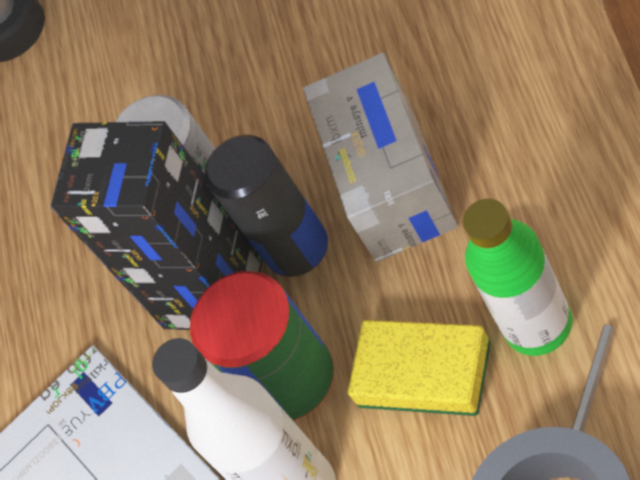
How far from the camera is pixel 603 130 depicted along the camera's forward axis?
131.5cm

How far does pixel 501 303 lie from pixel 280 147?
11.84 inches

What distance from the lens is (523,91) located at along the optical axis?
4.443ft

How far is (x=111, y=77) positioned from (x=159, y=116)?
0.690 ft

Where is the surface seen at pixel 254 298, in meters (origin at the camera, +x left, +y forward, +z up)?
(0.046, 1.212, -0.041)

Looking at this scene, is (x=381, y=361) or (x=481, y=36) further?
(x=481, y=36)

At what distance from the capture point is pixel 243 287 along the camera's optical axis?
1.22m

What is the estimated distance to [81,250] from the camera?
55.87 inches

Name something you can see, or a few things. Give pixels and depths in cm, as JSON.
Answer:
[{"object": "can", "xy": [266, 205], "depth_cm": 124.9}, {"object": "box", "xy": [379, 158], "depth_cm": 127.9}]

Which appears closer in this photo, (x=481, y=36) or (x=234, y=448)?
(x=234, y=448)

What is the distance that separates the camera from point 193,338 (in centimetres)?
121.5

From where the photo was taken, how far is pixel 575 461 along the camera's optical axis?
1.16 m

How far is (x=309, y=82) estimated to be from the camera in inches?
56.11

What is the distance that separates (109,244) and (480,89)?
1.090ft

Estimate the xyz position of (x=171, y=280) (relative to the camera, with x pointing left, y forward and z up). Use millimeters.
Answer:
(109, 1267, -30)

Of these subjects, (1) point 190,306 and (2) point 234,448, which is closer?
(2) point 234,448

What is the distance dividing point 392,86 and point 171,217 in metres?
0.21

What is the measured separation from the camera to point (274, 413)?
1.14m
